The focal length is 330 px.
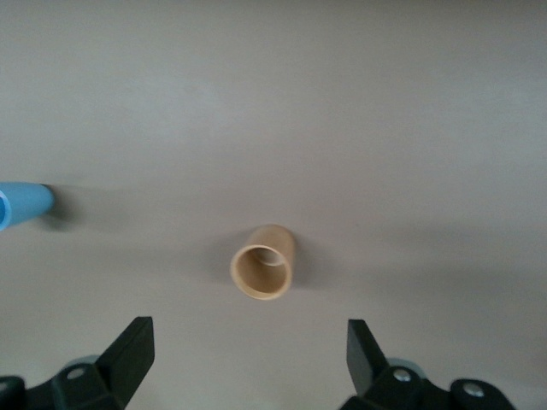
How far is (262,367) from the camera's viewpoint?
2.045ft

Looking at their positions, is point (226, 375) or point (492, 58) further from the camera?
point (226, 375)

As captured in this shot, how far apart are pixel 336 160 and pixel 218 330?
38.1 centimetres

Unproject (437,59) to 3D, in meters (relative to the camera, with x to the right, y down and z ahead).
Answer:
(0.245, -0.223, 0.498)

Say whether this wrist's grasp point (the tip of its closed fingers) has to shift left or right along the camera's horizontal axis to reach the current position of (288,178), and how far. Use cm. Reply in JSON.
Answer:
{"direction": "right", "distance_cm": 3.2}

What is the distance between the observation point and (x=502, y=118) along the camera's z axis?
1.647 ft

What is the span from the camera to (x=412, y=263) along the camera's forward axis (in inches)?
21.91

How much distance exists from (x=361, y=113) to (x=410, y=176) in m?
0.129

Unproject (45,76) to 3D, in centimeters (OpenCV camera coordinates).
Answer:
(-40.0, -22.6, 57.0)

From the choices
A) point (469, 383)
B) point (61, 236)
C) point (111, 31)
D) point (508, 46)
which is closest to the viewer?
point (469, 383)

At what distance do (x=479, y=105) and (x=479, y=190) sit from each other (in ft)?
0.435

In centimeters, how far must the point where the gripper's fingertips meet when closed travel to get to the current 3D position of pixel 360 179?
42.0

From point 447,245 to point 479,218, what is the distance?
66 mm

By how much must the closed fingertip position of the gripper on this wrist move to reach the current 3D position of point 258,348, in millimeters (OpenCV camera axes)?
(-21, 206, 453)

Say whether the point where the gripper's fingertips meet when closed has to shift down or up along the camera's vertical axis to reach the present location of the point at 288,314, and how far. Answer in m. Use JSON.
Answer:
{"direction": "down", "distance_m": 0.137}

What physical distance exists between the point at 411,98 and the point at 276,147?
8.83 inches

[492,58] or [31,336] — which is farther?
[31,336]

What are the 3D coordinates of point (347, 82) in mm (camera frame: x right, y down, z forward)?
(113, -195, 518)

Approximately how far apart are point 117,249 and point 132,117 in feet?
0.801

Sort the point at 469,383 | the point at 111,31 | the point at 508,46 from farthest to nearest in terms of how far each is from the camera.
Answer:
the point at 111,31 > the point at 508,46 > the point at 469,383

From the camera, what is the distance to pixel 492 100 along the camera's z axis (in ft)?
1.638

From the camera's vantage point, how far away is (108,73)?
557 millimetres

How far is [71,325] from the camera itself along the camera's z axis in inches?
25.72

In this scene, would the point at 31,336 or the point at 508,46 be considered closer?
the point at 508,46

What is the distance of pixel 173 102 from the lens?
0.553 metres

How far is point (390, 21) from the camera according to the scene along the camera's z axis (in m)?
0.496

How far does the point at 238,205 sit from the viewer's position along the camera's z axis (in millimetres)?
573
